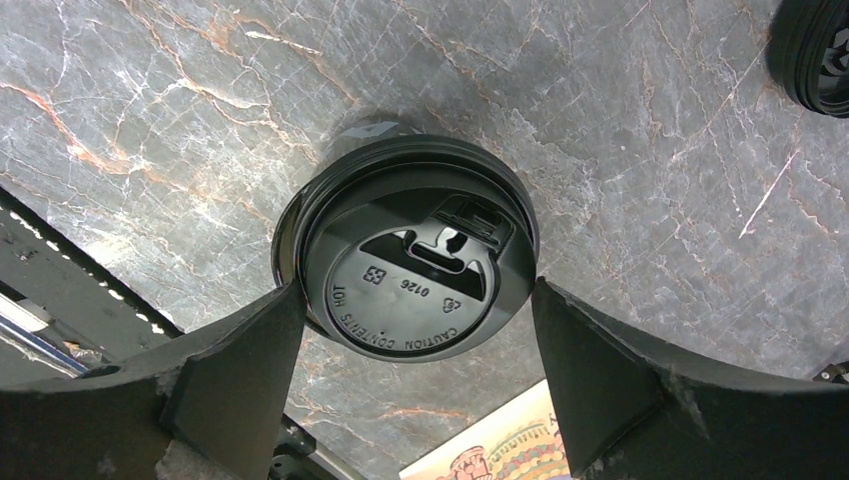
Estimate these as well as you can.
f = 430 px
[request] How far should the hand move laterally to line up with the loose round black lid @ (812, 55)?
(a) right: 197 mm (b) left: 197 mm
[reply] (a) right: 197 mm
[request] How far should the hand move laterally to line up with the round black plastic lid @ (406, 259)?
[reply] Left: 3 mm.
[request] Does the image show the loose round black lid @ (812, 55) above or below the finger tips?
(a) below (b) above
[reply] (b) above
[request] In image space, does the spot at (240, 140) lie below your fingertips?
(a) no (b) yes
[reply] (a) no
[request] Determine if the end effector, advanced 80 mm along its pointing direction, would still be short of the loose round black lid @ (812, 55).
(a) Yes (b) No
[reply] (a) Yes
